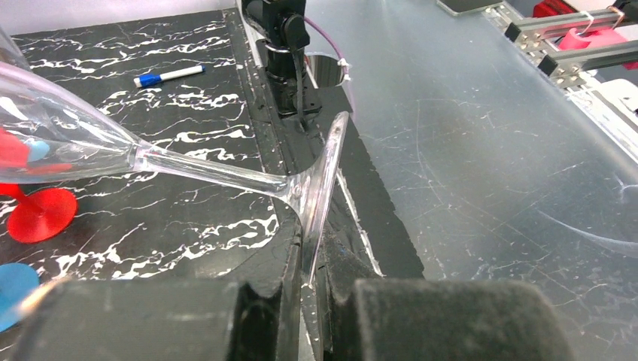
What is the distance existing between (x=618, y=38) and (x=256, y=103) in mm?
722

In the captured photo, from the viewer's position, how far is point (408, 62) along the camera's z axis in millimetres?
591

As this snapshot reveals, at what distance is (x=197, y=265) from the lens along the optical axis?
365 millimetres

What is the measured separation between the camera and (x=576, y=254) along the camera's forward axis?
39.3 centimetres

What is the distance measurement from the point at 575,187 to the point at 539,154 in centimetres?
6.6

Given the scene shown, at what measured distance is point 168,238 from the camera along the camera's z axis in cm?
38.0

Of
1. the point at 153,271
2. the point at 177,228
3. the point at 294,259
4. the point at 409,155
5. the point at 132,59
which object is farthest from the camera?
the point at 132,59

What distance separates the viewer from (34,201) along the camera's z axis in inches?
14.73

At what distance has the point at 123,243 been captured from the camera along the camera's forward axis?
375mm

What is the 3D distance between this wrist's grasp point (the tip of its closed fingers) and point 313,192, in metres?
0.031

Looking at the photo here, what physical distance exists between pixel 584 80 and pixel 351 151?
47.3cm

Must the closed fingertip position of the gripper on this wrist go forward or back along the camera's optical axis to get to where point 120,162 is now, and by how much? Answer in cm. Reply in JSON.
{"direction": "back", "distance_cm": 1.8}

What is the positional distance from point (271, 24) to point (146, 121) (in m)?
0.234

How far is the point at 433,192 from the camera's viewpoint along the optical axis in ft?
1.421

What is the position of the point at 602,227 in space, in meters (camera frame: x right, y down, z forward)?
(0.376, 0.057, 0.417)

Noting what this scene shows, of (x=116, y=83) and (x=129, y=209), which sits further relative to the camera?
(x=116, y=83)

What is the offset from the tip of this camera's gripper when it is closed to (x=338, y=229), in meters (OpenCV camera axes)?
(0.034, 0.039, 0.250)

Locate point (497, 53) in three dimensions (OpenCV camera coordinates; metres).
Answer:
(0.355, -0.252, 0.619)

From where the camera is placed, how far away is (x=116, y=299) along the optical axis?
0.032 meters

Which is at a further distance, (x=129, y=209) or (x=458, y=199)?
(x=458, y=199)

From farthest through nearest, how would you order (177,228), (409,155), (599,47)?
1. (599,47)
2. (409,155)
3. (177,228)

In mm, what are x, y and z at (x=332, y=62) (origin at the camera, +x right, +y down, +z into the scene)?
(34, -215, 577)

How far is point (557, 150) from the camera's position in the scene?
48.8 centimetres

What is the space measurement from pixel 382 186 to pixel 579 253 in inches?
9.94

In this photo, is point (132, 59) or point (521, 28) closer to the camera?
point (132, 59)

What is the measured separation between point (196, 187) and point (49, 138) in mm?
301

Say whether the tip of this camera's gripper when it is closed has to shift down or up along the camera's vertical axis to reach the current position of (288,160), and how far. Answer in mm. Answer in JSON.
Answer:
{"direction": "up", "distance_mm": 50}
